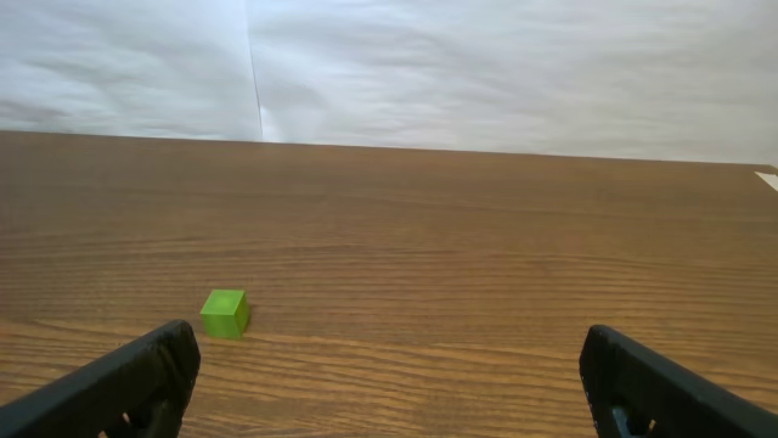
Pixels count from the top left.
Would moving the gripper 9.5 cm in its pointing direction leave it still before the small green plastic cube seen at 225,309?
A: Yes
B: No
A: Yes
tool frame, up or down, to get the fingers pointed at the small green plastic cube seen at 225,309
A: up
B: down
B: down
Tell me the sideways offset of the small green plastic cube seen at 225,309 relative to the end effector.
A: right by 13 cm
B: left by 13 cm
B: left by 13 cm
